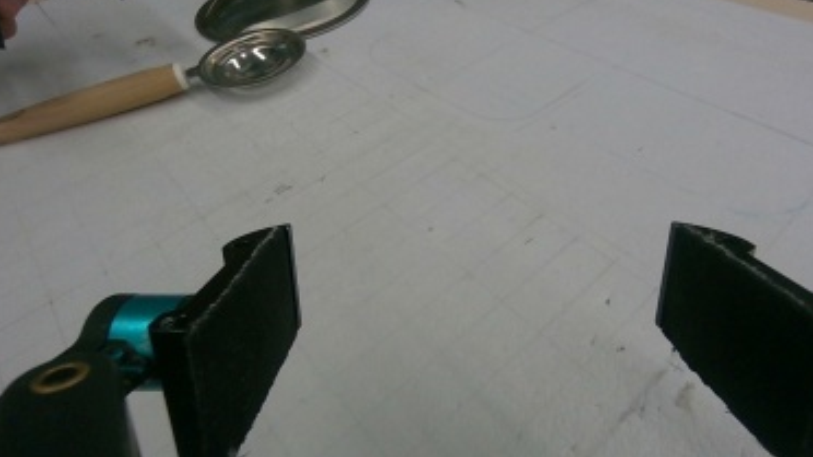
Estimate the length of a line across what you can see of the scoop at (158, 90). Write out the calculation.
Physical size: about 19.7 cm
Edges: (2, 144), (302, 42)
Size in the image = sqrt((302 - 2)^2 + (144 - 42)^2) = 317 px
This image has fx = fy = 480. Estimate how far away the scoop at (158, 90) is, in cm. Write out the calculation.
Distance = focal length * physical size / size in the image = 480 * 19.7 / 317 = 29.8 cm
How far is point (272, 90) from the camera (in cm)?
31.1
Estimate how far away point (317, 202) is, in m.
0.24
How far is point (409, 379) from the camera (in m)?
0.17
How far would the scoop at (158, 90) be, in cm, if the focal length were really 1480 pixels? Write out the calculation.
Distance = focal length * physical size / size in the image = 1480 * 19.7 / 317 = 92.0 cm
